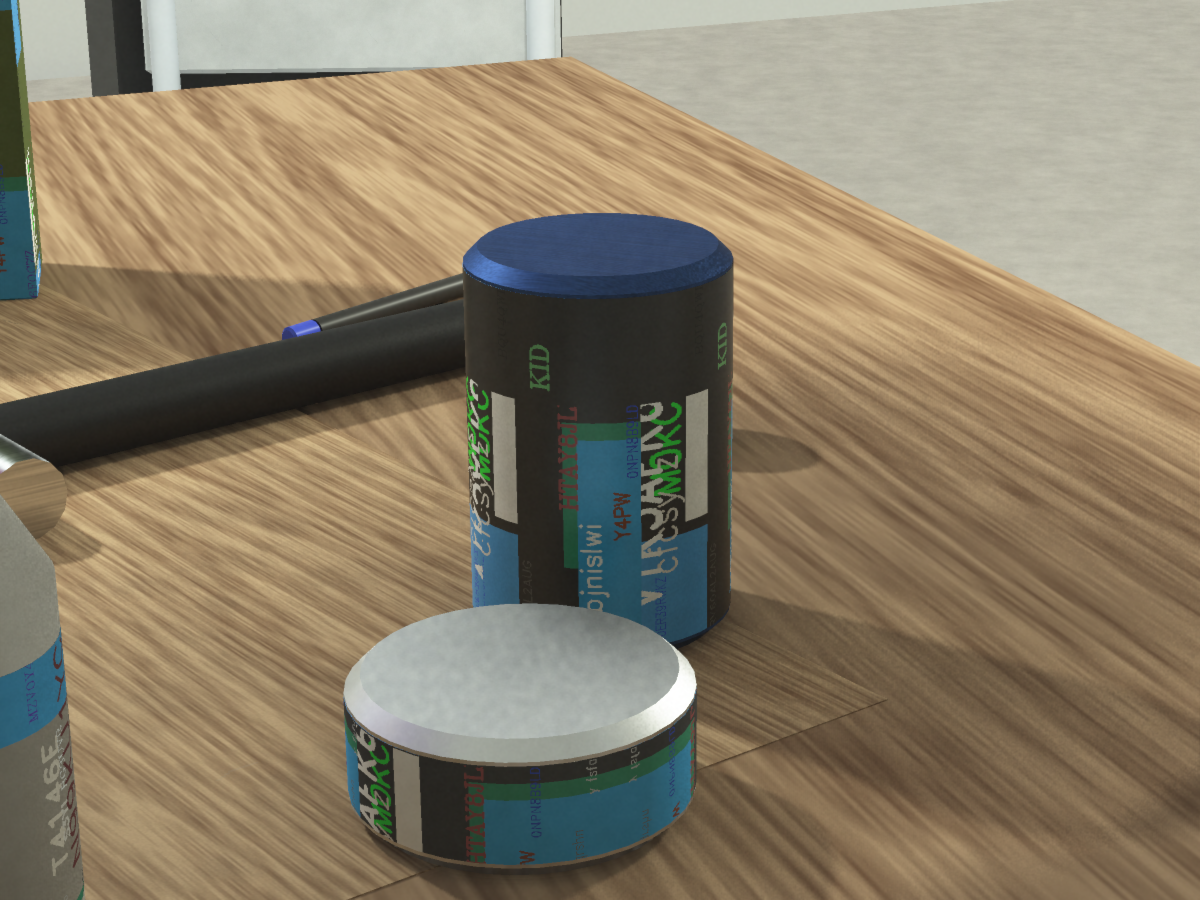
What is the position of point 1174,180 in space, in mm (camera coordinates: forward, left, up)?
(4276, -988, 463)

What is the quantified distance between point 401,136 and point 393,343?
0.429 m

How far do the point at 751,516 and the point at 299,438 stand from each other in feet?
0.559

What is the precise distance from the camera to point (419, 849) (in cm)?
57.5

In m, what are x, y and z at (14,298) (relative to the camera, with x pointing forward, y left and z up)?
(1.024, 0.241, 0.062)

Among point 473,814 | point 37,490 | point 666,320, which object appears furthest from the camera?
point 37,490

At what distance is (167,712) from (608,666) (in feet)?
0.432

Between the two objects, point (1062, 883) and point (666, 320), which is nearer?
point (1062, 883)

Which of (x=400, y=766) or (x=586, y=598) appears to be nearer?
(x=400, y=766)

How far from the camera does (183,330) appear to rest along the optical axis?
3.225ft

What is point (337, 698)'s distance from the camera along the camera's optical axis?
2.180 ft

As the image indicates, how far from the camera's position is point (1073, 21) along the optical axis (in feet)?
18.753

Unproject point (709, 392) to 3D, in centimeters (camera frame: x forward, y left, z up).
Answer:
(67.0, -3.0, 1.5)

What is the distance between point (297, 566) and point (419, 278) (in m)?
0.318

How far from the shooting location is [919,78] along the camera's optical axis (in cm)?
512.0

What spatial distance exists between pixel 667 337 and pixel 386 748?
0.473ft

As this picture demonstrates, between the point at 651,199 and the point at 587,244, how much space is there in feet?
1.644

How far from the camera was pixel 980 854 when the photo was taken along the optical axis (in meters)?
0.582

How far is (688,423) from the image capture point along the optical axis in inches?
26.24

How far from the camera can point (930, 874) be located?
57.4 cm

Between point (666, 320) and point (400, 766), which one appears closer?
point (400, 766)

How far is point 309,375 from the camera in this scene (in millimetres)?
876

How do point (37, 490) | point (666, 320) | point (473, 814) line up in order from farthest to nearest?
1. point (37, 490)
2. point (666, 320)
3. point (473, 814)
